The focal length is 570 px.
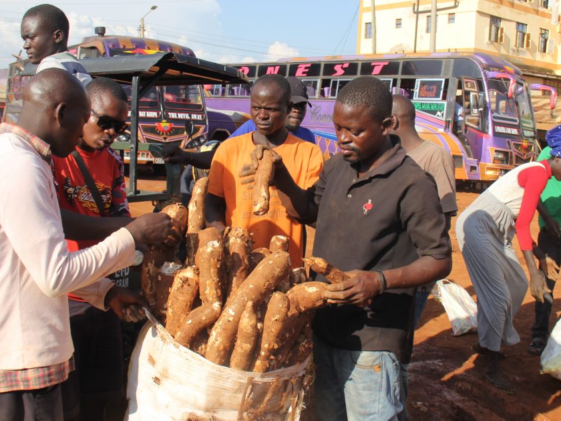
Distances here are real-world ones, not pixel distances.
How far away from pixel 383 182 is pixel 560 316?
458 cm

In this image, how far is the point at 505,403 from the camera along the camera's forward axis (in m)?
3.83

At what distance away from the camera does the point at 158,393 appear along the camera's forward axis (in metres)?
2.01

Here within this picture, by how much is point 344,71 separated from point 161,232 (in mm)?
15310

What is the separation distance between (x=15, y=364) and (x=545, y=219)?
4.07 meters

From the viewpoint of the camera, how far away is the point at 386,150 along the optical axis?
219 cm

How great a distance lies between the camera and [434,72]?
49.3 ft

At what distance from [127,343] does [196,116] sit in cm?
1055

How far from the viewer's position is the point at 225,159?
9.55ft

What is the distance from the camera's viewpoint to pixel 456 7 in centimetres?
3419

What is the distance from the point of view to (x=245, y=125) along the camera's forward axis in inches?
156

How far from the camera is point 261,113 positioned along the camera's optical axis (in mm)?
2875

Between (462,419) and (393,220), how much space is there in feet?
7.06

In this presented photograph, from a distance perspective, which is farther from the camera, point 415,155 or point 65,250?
point 415,155

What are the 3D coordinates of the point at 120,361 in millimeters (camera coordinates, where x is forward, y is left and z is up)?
(2749, 771, -726)

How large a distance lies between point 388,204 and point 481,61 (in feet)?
45.5

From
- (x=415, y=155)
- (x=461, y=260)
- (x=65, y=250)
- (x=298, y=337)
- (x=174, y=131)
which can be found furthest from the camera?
(x=174, y=131)

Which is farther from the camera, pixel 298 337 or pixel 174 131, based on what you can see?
pixel 174 131

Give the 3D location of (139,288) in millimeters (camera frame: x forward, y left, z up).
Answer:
(3436, 852, -469)

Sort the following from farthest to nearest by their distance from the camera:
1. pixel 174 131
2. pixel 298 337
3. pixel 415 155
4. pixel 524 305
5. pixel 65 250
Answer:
pixel 174 131 > pixel 524 305 > pixel 415 155 > pixel 298 337 > pixel 65 250

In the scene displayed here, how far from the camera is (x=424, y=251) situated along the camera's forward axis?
201 centimetres

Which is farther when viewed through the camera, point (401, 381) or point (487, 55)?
point (487, 55)

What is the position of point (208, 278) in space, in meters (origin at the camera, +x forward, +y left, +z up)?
(2.09, 0.26, -0.25)
